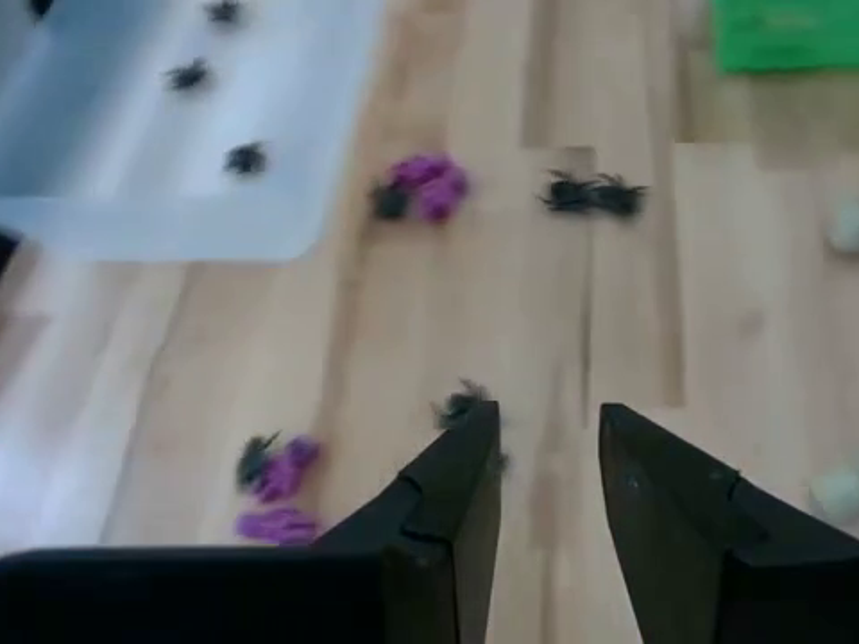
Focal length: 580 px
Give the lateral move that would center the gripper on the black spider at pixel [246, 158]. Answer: From here, 169 mm left.
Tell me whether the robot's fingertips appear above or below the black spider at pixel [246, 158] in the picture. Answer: In the picture, the robot's fingertips are below the black spider at pixel [246, 158].
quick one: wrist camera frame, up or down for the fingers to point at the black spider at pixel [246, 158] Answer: Up, toward the black spider at pixel [246, 158].
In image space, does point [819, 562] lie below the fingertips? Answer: Yes.
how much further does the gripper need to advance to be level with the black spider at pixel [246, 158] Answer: 276 mm more.
